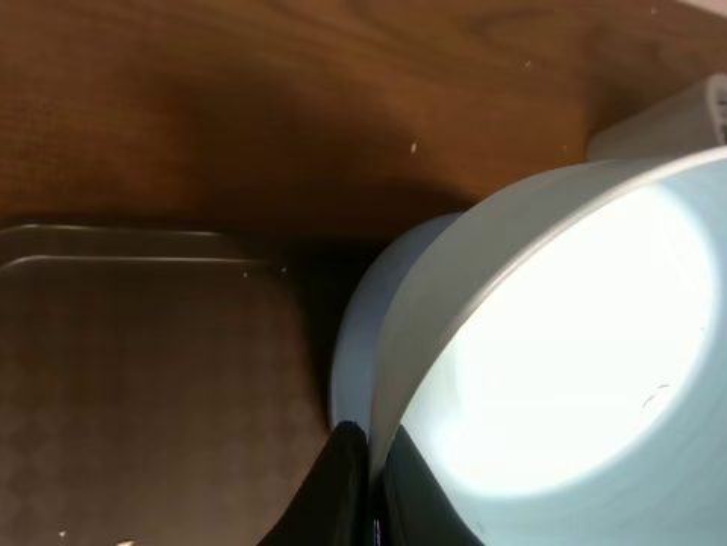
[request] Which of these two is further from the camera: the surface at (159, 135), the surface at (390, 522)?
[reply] The surface at (159, 135).
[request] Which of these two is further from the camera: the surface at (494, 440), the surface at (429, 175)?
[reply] The surface at (429, 175).
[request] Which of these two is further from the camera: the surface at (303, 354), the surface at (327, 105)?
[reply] The surface at (327, 105).
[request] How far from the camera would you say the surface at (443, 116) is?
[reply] 36.0 cm.
